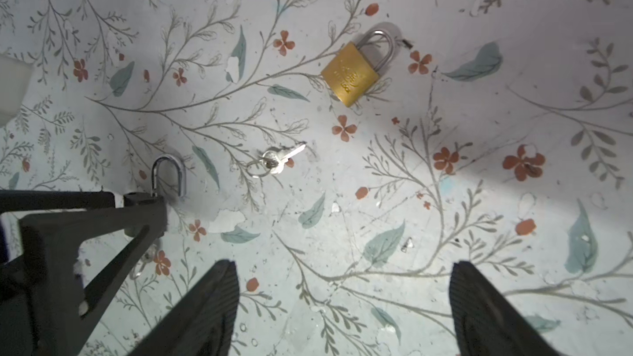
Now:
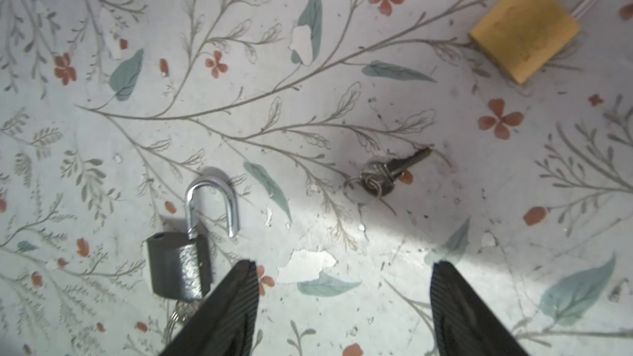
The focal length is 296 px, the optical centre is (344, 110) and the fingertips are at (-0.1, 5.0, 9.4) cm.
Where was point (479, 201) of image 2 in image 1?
[331, 181]
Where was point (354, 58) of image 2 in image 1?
[263, 81]
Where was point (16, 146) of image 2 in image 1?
[41, 123]
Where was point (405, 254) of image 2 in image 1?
[287, 215]
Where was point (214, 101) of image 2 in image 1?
[176, 102]
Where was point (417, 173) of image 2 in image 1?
[296, 160]
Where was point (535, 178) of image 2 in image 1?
[362, 168]
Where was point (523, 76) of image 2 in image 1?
[348, 103]
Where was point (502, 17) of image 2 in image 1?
[336, 66]
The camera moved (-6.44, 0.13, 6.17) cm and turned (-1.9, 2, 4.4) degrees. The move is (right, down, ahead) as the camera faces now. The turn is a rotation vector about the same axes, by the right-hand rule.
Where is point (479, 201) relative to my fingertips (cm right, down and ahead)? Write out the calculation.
Match in image 1: (331, 181)
Lens distortion: small
Corrected for the turn = (331, 181) rotated by (1.9, -2, -4.4) degrees = (326, 172)
Parallax in x = 326 − 479 = -153 px
Pixels from centre = 326 − 344 = -18 px
Depth = (focal length × move right − pixels from centre × move ahead) / parallax = (296 × (-6.44) − (-18) × 6.17) / (-153) = (-1906.24 − (-111.06)) / (-153) = -1795.18 / (-153) = 11.7 cm
Right of the camera ≈ 5.4 cm
Down from the camera ≈ 3.4 cm
Offset = (right, down, depth) − fingertips = (5.4, 3.4, 11.7) − (-0.1, 5.0, 9.4) = (5.5, -1.6, 2.3) cm
Is that point where the fingertips would close? no
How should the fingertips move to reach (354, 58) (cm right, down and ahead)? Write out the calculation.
Match in image 1: (263, 81)
Lens distortion: small
Corrected for the turn = (263, 81) rotated by (1.9, -2, -4.4) degrees = (249, 78)
Parallax in x = 249 − 354 = -105 px
Pixels from centre = 249 − 344 = -95 px
Depth = (focal length × move right − pixels from centre × move ahead) / parallax = (296 × (-6.44) − (-95) × 6.17) / (-105) = (-1906.24 − (-586.15)) / (-105) = -1320.09 / (-105) = 12.6 cm
Right of the camera = (x − centre x) × depth / focal length = (354 − 344) × 12.6 / 296 = 0.4 cm
Down from the camera = (y − centre y) × depth / focal length = (58 − 110) × 12.6 / 296 = -2.2 cm
Offset = (right, down, depth) − fingertips = (0.4, -2.2, 12.6) − (-0.1, 5.0, 9.4) = (0.5, -7.2, 3.2) cm
Is that point where the fingertips would close? no
